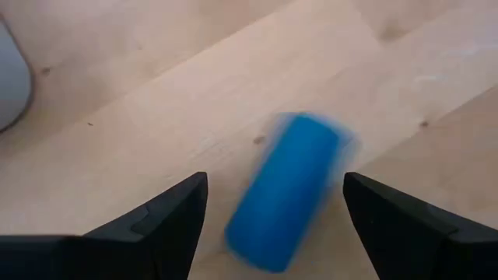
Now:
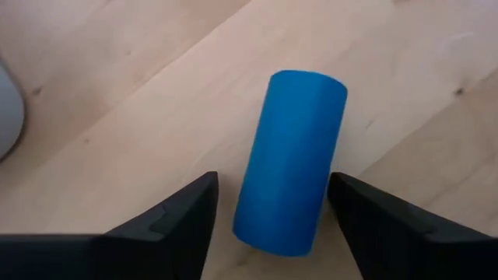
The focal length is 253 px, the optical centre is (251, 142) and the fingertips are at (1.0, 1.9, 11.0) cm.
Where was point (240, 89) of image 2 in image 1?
[240, 97]
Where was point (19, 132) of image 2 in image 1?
[23, 107]
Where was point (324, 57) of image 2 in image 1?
[316, 80]
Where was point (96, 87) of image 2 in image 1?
[104, 76]
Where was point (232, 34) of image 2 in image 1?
[239, 47]
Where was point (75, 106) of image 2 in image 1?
[82, 90]
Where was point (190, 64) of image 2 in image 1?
[197, 67]
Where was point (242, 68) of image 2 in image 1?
[244, 79]
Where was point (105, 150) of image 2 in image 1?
[106, 135]
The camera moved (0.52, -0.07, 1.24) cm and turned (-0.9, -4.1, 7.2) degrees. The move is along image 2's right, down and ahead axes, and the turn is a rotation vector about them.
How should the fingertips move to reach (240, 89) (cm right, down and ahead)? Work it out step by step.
Same point in image 1: (240, 97)
Lens distortion: small
Corrected for the turn = (240, 97) rotated by (0.9, 4.1, -7.2) degrees = (252, 94)
Shift in x = 252 - 240 = 12 px
Pixels from centre = 252 - 251 = 1 px
Depth = (focal length * move right - pixels from centre * move ahead) / shift = (253 * 0.52 - 1 * 1.24) / 12 = (131.56 - 1.24) / 12 = 130.32 / 12 = 10.9 cm
Right of the camera = (x - centre x) * depth / focal length = (240 - 251) * 10.9 / 253 = -0.5 cm
Down from the camera = (y - centre y) * depth / focal length = (89 - 142) * 10.9 / 253 = -2.3 cm
Offset = (right, down, depth) - fingertips = (-0.5, -2.3, 10.9) - (1.0, 1.9, 11.0) = (-1.5, -4.2, -0.1) cm
Between the fingers? no
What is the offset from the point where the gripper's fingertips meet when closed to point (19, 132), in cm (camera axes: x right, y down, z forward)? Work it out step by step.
Same point in image 1: (23, 107)
Lens distortion: small
Corrected for the turn = (23, 107) rotated by (0.9, 4.1, -7.2) degrees = (51, 131)
Shift in x = 51 - 19 = 32 px
Pixels from centre = 51 - 251 = -200 px
Depth = (focal length * move right - pixels from centre * move ahead) / shift = (253 * 0.52 - (-200) * 1.24) / 32 = (131.56 - (-248)) / 32 = 379.56 / 32 = 11.9 cm
Right of the camera ≈ -11.1 cm
Down from the camera ≈ -0.5 cm
Offset = (right, down, depth) - fingertips = (-11.1, -0.5, 11.9) - (1.0, 1.9, 11.0) = (-12.1, -2.4, 0.9) cm
Between the fingers? no
